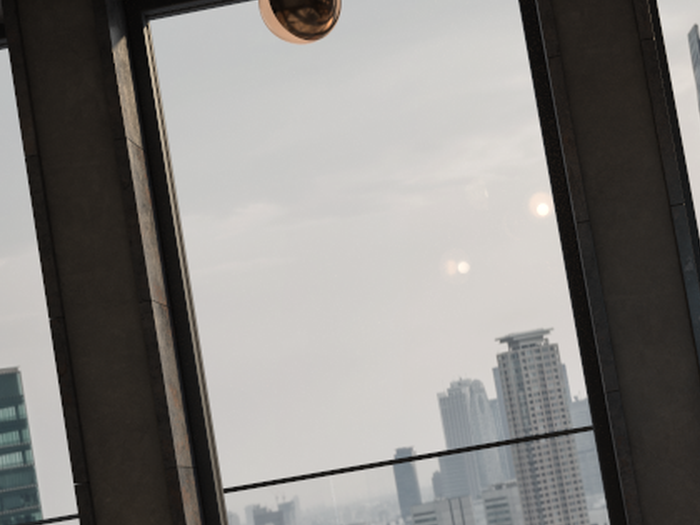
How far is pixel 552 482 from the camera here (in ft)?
17.4

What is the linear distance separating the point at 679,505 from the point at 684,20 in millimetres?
1807

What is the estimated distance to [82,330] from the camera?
5.38 meters

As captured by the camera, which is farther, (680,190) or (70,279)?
(70,279)

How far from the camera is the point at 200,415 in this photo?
5.50 metres

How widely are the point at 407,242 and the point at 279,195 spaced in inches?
20.4

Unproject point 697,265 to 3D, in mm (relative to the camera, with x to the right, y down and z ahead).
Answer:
(1262, 10, 5293)

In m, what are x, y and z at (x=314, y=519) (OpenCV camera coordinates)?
(-0.13, 0.95, 5.42)

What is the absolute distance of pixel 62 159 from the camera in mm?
5489

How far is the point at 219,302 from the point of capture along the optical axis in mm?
5598

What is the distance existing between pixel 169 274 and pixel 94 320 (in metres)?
0.37

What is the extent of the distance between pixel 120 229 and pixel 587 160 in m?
1.69

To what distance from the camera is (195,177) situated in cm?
569

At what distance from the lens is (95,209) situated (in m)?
5.44

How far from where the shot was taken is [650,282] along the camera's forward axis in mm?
5084

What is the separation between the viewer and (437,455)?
5.38 m

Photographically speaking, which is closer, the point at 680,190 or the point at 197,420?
the point at 680,190

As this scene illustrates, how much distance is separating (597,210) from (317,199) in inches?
42.6

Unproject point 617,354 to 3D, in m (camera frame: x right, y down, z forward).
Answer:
(0.93, 0.32, 5.07)

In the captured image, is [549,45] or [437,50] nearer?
[549,45]

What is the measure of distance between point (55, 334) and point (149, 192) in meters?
0.64
